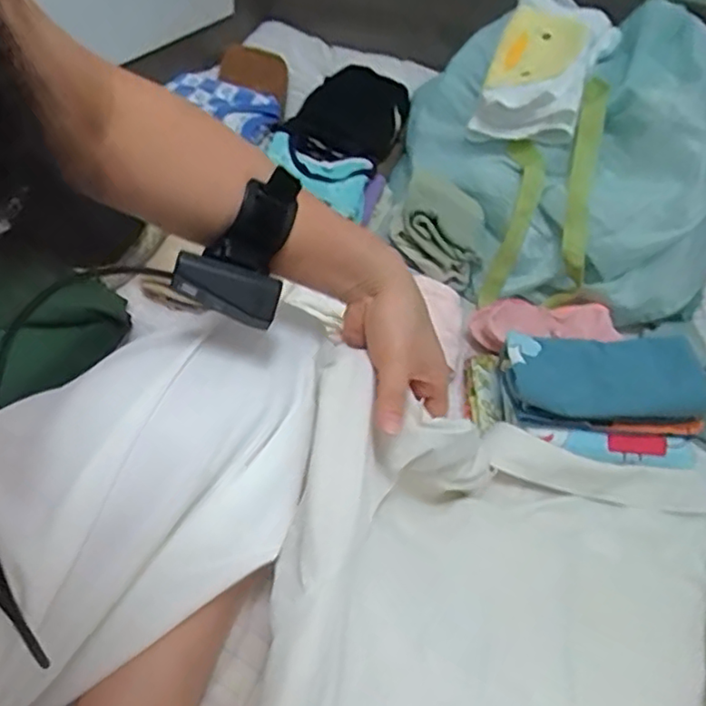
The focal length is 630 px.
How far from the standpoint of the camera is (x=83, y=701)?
38.7cm

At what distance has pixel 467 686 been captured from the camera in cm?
41.5

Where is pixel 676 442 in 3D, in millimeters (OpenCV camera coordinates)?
(282, 79, 563)

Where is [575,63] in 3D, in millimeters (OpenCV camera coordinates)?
(253, -329, 754)

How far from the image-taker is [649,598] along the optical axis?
51.0 centimetres

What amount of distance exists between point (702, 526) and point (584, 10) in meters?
0.659

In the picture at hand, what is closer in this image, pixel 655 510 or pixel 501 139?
pixel 655 510

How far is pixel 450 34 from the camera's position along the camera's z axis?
1.062 meters

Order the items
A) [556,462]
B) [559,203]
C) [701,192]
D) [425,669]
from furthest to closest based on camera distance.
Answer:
[559,203] → [701,192] → [556,462] → [425,669]

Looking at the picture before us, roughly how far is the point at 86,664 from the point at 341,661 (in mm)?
175

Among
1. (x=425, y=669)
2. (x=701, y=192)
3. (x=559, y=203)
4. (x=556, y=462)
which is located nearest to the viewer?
(x=425, y=669)

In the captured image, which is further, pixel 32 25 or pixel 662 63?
pixel 662 63

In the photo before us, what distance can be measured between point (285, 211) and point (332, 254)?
0.141 ft

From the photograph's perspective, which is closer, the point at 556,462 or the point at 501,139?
the point at 556,462

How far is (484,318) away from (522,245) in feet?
0.365

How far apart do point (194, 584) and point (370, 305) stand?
0.226 m

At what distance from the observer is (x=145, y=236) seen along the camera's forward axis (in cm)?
73.8

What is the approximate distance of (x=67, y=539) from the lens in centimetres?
38.9

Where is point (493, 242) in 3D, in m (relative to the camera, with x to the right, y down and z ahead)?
(0.171, -0.134, 0.792)

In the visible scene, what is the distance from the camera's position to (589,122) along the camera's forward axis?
0.752 metres

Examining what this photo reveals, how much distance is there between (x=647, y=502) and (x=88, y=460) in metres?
0.461

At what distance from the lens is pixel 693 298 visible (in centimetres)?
75.3

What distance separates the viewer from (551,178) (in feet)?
2.481
